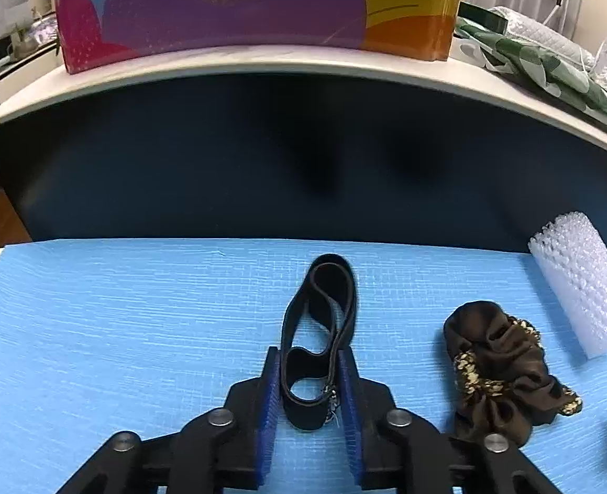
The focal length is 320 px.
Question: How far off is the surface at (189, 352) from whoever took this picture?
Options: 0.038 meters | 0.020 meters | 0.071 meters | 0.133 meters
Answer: 0.133 meters

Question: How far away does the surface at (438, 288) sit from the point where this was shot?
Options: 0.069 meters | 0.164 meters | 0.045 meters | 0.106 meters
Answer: 0.164 meters

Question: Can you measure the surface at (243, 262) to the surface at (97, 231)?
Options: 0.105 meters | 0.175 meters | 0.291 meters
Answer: 0.105 meters

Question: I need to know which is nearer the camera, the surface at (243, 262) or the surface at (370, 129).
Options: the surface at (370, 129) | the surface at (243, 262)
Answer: the surface at (370, 129)

